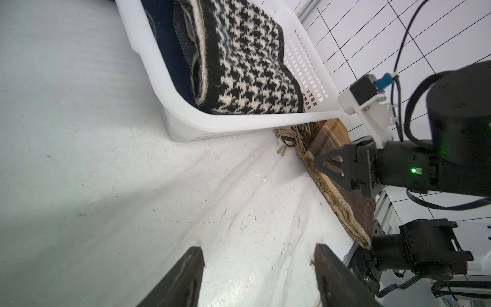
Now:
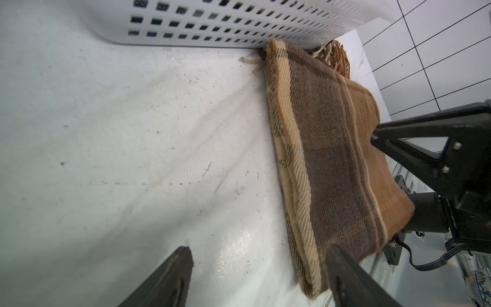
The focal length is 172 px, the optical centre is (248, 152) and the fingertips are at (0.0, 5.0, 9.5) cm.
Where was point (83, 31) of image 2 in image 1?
[166, 137]
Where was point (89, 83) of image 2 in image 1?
[167, 165]
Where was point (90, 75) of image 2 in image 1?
[167, 161]
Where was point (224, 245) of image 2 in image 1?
[233, 265]
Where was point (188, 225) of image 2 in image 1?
[212, 249]
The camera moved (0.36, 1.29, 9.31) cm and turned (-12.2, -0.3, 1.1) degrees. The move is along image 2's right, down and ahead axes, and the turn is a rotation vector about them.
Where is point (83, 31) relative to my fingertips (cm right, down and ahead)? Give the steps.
Match in image 1: (166, 137)
Lens distortion: small
Corrected for the turn = (166, 137) rotated by (12.2, 0.3, -1.1) degrees = (163, 101)
Parallax in x = 163 − 83 = 80 px
Pixels from centre = 163 − 248 = -85 px
Depth = (focal length × move right − pixels from centre × move ahead) / parallax = (172 × 0.36 − (-85) × 9.31) / 80 = (61.92 − (-791.35)) / 80 = 853.27 / 80 = 10.7 cm
Right of the camera ≈ -10.3 cm
Down from the camera ≈ -7.1 cm
From the fingertips = (right, down, depth) − fingertips = (-10.3, -7.1, 10.7) − (0.0, 5.0, 9.5) = (-10.3, -12.1, 1.2) cm
Between the fingers? no
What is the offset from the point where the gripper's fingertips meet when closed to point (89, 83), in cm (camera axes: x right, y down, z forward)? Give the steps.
Match in image 1: (167, 165)
Lens distortion: small
Corrected for the turn = (167, 165) rotated by (12.2, 0.3, -1.1) degrees = (168, 130)
Parallax in x = 168 − 89 = 79 px
Pixels from centre = 168 − 248 = -80 px
Depth = (focal length × move right − pixels from centre × move ahead) / parallax = (172 × 0.36 − (-80) × 9.31) / 79 = (61.92 − (-744.8)) / 79 = 806.72 / 79 = 10.2 cm
Right of the camera ≈ -9.5 cm
Down from the camera ≈ -3.9 cm
From the fingertips = (right, down, depth) − fingertips = (-9.5, -3.9, 10.2) − (0.0, 5.0, 9.5) = (-9.5, -8.9, 0.7) cm
Between the fingers? no
